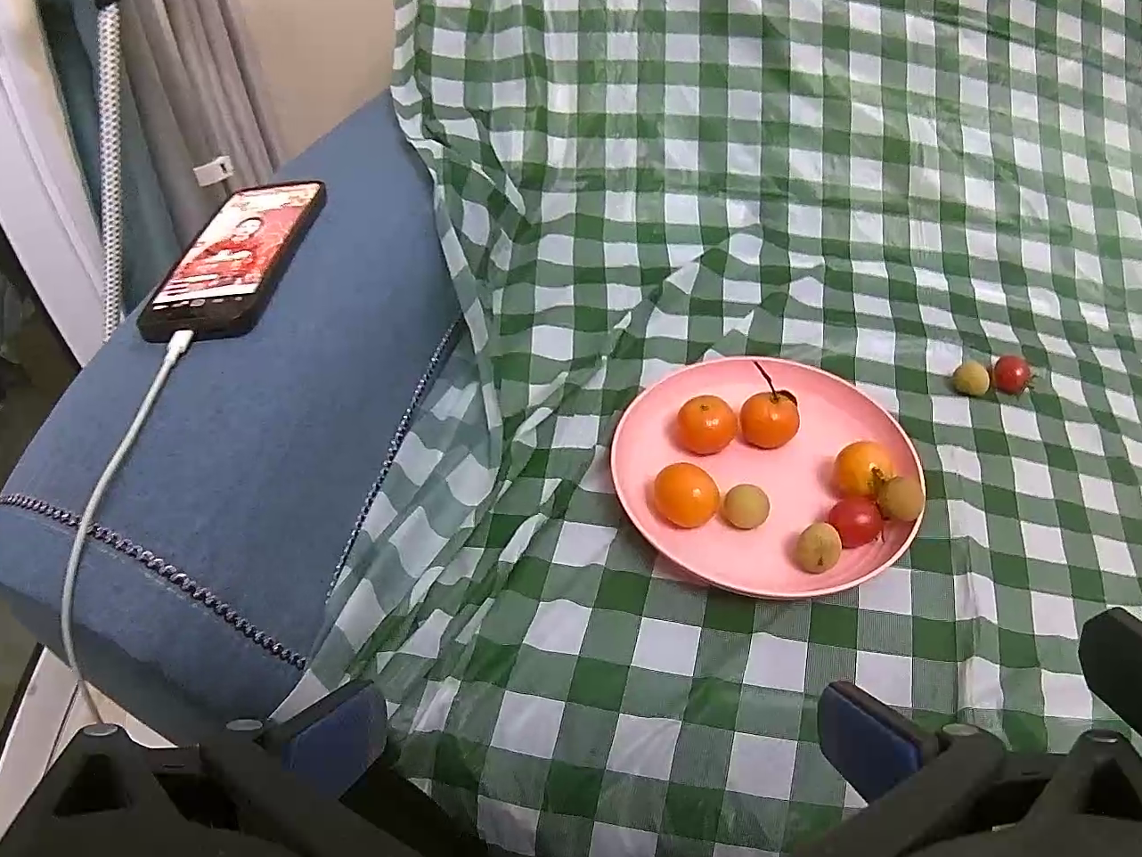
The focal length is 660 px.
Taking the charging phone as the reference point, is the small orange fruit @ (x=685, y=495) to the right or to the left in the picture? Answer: Right.
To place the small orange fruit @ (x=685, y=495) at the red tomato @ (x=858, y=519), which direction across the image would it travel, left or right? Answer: Right.
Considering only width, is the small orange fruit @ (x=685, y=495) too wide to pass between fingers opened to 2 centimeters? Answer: Yes.
